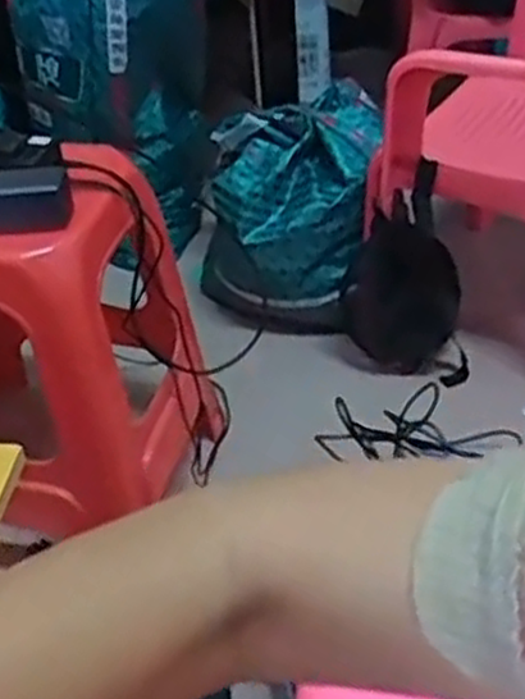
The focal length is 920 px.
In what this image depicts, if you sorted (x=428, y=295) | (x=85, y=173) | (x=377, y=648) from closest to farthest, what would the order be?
1. (x=377, y=648)
2. (x=85, y=173)
3. (x=428, y=295)

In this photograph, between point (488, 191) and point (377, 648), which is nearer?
point (377, 648)

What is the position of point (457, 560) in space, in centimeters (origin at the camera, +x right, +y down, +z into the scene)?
(5.2, 5.6, 25.5)

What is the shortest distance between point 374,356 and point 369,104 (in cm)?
37.7

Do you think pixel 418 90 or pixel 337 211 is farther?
pixel 337 211

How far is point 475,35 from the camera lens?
1.60 meters

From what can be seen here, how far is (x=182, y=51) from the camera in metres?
1.41

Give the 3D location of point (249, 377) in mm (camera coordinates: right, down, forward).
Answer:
(-22, 42, 1437)

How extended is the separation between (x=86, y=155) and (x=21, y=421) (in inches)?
21.50

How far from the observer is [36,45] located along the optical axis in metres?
1.37

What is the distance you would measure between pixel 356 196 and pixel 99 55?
442 millimetres

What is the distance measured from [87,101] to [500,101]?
2.074ft

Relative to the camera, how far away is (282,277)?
1.36 meters

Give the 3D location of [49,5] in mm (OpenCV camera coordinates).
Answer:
(-314, -508, 1320)

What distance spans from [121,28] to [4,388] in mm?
561

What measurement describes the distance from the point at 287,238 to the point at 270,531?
1021 millimetres

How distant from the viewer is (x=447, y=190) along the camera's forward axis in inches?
48.51

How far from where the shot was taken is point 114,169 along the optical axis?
3.255 ft

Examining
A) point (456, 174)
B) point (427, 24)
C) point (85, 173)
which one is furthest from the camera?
point (427, 24)

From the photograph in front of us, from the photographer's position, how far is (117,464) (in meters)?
0.99

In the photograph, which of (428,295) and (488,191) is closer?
(488,191)

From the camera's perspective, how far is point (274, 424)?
4.729ft

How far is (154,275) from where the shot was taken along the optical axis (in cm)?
107.5
